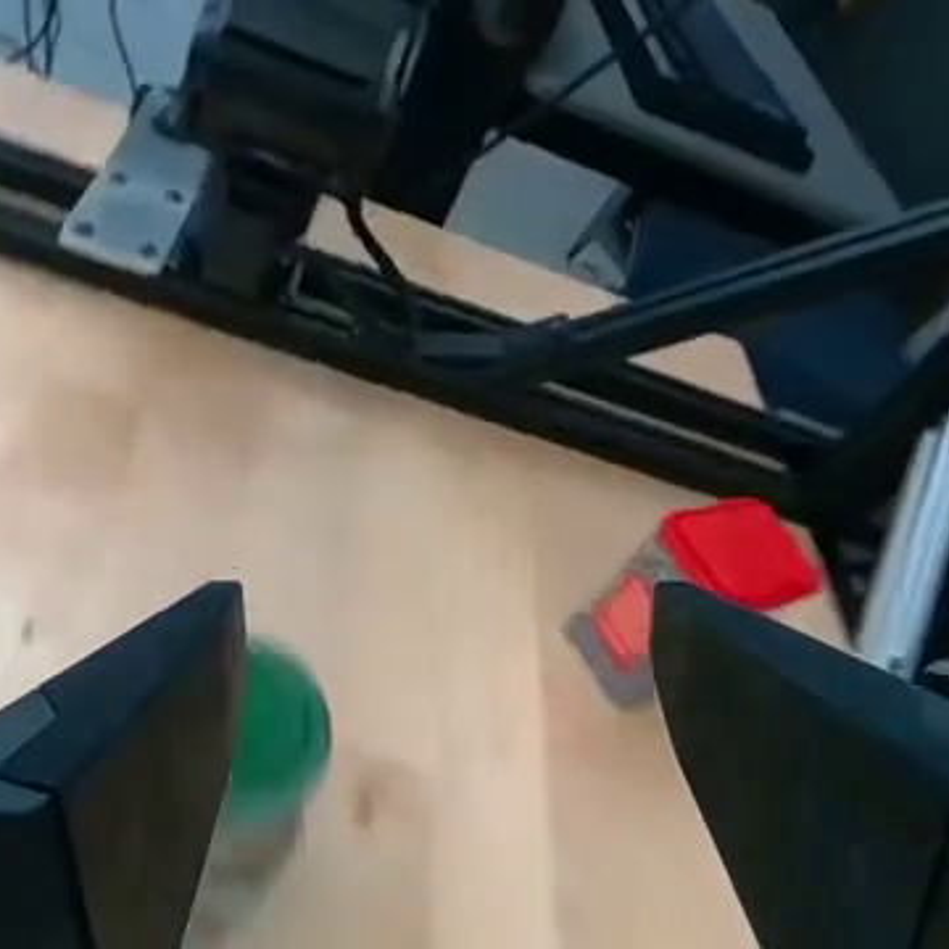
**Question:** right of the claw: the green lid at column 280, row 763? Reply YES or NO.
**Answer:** NO

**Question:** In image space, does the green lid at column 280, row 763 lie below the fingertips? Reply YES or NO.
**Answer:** YES

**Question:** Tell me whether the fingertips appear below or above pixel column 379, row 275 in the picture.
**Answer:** below

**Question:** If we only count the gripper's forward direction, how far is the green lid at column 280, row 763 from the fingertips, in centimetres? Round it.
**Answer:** 5 cm

